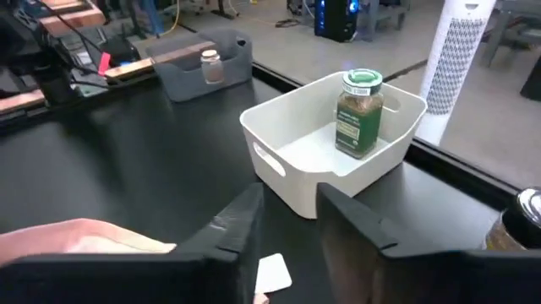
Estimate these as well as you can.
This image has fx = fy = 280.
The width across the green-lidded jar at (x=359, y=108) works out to 0.054m.
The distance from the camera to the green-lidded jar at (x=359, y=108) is 0.321m.
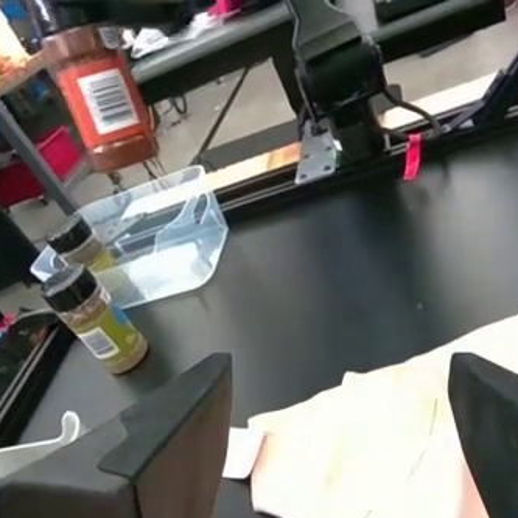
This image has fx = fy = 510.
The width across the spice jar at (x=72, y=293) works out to 0.039m.
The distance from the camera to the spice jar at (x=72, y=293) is 0.428m.
